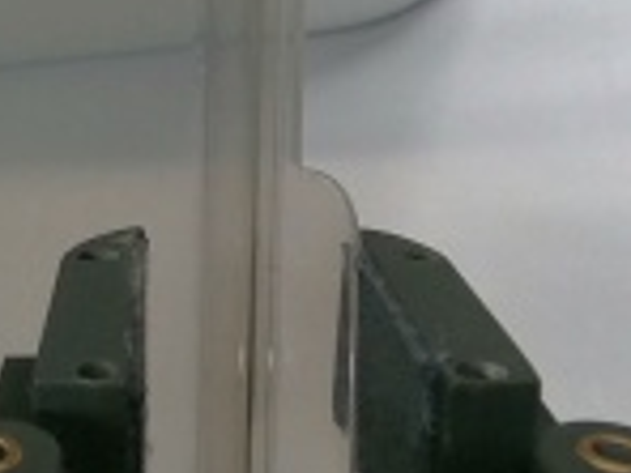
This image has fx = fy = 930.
Which lies at the greater depth: pixel (449, 304) or pixel (569, 415)? Tell me briefly.
Answer: It's pixel (569, 415).
Depth-wise, how much farther is pixel (624, 112) than pixel (441, 296)? Tell me briefly.
Answer: Just about 3.1 inches.
I'd like to know which is nearer the camera: pixel (462, 313) or pixel (539, 66). Tell me briefly.
Answer: Pixel (462, 313), I think.
Estimate depth: pixel (483, 436). Tell me briefly.
Answer: Roughly 3.0 inches.
